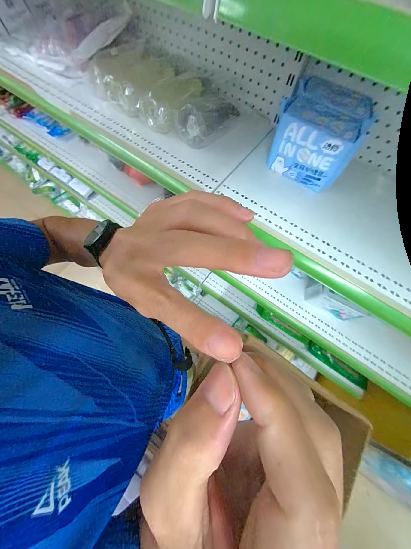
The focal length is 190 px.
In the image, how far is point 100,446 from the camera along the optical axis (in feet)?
0.665

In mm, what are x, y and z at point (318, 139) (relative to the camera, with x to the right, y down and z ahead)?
(216, -258, 359)

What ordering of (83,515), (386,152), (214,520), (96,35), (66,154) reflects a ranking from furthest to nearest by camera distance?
1. (66,154)
2. (96,35)
3. (386,152)
4. (83,515)
5. (214,520)

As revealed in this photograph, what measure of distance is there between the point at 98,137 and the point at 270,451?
2.210 feet

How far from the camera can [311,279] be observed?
0.678 m

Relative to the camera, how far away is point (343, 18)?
15.5 cm

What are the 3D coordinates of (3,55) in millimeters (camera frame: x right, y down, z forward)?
(-660, -715, 614)

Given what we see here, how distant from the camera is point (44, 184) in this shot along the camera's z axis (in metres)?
1.590

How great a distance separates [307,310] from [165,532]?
27.65 inches

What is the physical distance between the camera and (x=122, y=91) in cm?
45.4

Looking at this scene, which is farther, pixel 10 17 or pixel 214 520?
pixel 10 17

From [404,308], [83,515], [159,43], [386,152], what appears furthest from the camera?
[159,43]

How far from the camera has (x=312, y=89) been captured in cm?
39.8

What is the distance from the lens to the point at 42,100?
1.763ft

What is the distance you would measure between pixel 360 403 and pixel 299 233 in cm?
92.1

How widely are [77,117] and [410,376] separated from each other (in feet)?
4.088

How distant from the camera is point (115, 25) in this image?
1.722 ft

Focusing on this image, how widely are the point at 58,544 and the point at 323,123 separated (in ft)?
2.104

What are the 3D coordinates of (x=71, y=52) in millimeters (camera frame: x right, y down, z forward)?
(-344, -570, 484)

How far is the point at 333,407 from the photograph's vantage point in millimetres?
613

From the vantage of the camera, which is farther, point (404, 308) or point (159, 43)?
point (159, 43)

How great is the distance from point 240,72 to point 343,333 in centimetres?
84.7

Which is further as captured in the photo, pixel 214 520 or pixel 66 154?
pixel 66 154
